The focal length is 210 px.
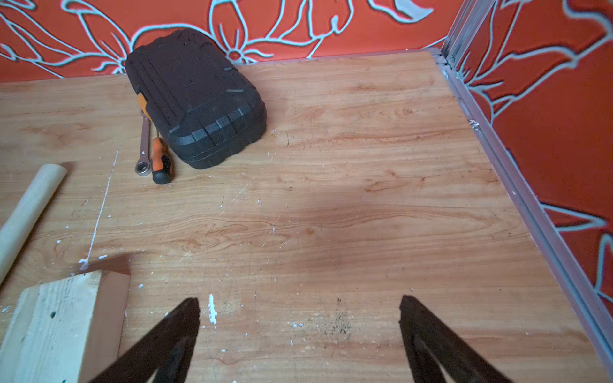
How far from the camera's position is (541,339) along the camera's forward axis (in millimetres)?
209

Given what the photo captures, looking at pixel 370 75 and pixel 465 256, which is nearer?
pixel 465 256

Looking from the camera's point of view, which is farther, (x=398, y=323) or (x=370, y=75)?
(x=370, y=75)

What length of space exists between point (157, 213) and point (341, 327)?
26.9 cm

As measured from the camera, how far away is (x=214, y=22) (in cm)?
40.6

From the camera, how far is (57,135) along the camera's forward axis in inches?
14.72

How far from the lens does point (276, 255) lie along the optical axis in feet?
0.848

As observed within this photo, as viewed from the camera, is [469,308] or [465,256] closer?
[469,308]

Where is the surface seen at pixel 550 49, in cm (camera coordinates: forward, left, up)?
(27.6, -32.4, 16.4)

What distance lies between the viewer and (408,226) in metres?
0.268

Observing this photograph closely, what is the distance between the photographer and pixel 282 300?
0.235m

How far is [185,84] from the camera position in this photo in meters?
0.311

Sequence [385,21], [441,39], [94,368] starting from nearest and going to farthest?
1. [94,368]
2. [385,21]
3. [441,39]

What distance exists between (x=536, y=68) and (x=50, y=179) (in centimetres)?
70.8

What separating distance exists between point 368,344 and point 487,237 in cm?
18.5

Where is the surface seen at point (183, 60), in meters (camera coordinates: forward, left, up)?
(0.339, 0.184, 0.186)

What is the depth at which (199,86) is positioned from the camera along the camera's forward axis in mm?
306

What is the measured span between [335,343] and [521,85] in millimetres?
418

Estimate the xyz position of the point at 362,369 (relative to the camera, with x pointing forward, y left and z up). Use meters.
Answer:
(0.204, -0.060, -0.162)

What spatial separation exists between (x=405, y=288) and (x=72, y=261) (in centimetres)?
40.0

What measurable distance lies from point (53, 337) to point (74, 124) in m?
0.350

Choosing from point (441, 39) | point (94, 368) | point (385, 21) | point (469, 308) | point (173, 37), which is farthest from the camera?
point (441, 39)

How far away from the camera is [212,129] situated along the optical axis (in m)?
0.276
